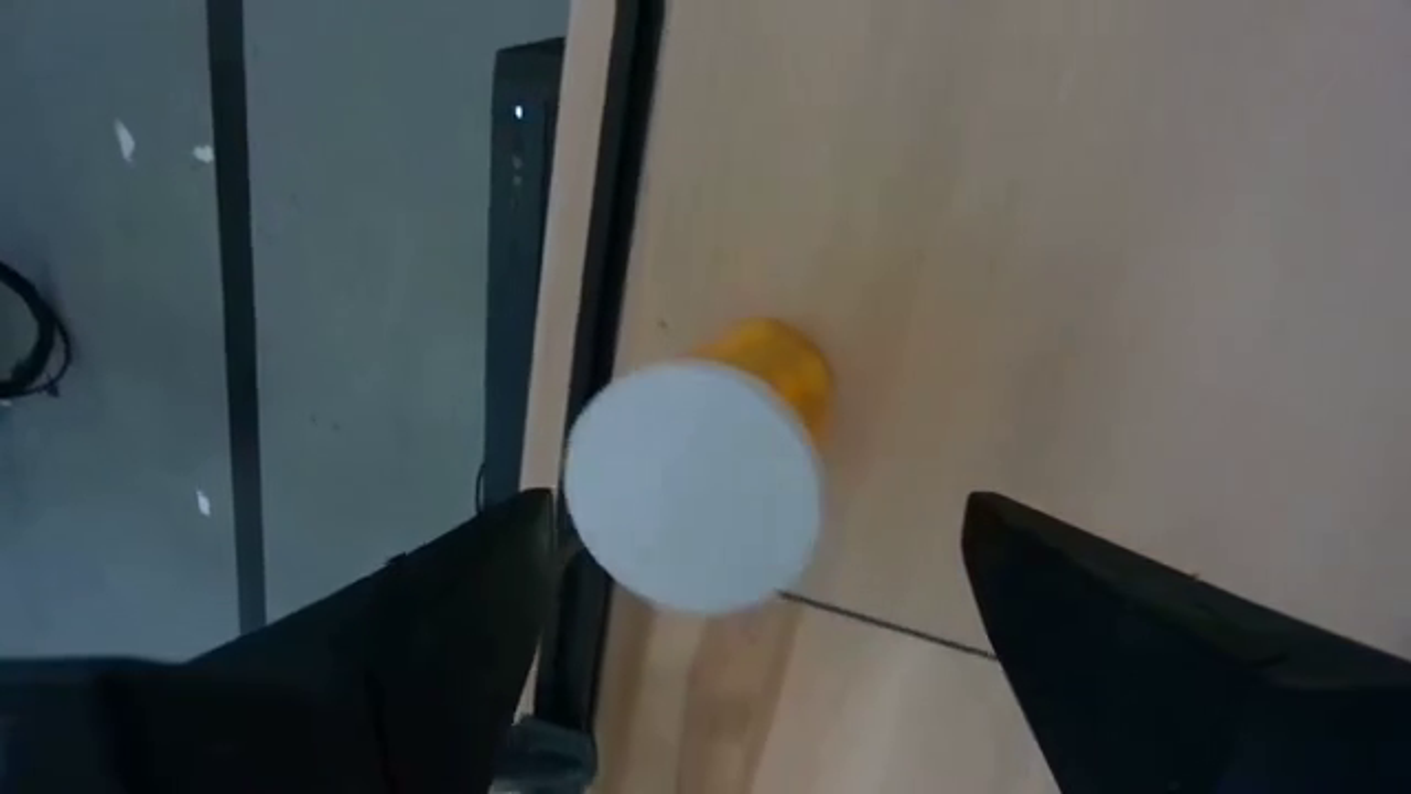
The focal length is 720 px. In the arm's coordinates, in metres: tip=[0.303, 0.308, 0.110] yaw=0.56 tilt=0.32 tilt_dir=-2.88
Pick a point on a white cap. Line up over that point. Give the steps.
White cap: at (693, 470)
Where the gripper would land: (783, 514)
Gap right in the picture ≈ -0.015 m
Gap up in the picture ≈ 0.007 m
Picture right, in the arm's axes = (cos(yaw), sin(yaw)) = (cos(0.56), sin(0.56)) = (0.847, 0.531)
Picture up, in the arm's axes = (-sin(yaw), cos(yaw)) = (-0.531, 0.847)
Move = gap right × picture right + gap up × picture up = -0.015 × (0.847, 0.531) + 0.007 × (-0.531, 0.847) = (-0.016, -0.002) m
Target = tip + move = (0.303, 0.308) + (-0.016, -0.002) = (0.287, 0.306) m
Length of the move = √((-0.016)² + (-0.002)²) = 0.016 m
Lined up before the move (within 0.02 m)? 0.016 < 0.02, so yes
